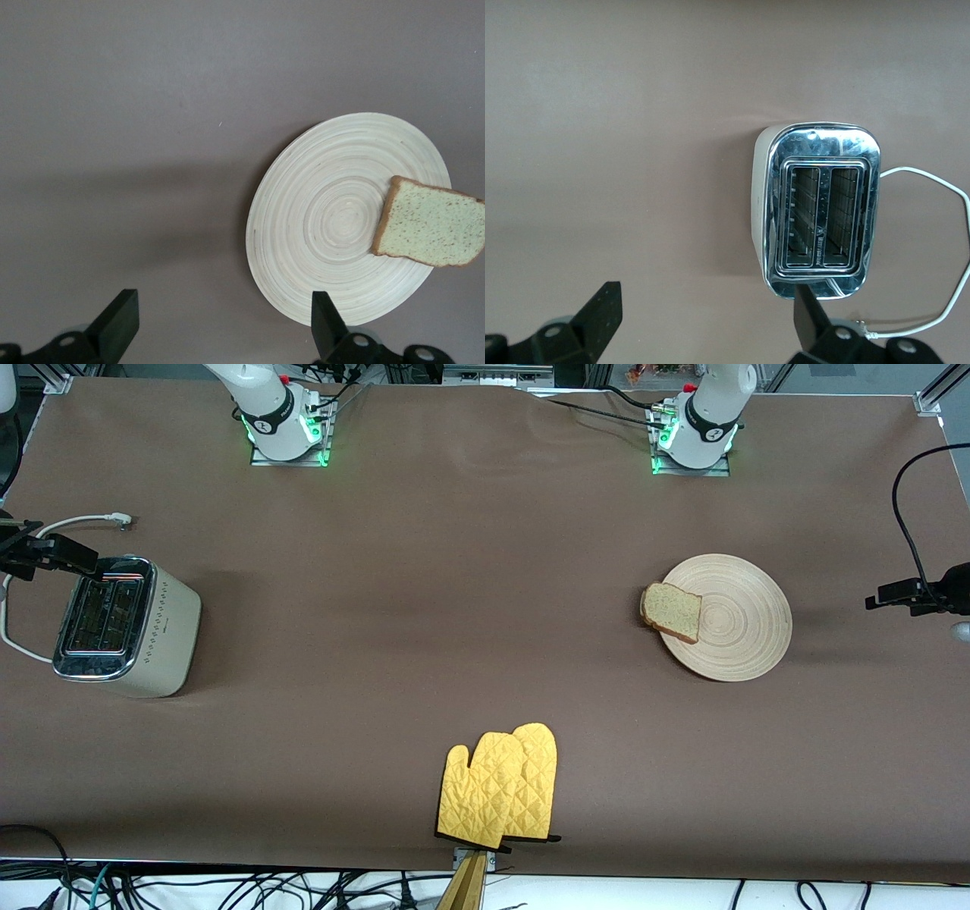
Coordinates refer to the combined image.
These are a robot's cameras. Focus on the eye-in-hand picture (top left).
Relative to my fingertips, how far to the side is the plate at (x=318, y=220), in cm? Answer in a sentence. The left/right gap between the gripper fingers and the plate at (x=318, y=220) measures 11 centimeters to the right.
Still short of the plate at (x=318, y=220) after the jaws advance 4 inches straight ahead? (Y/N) Y
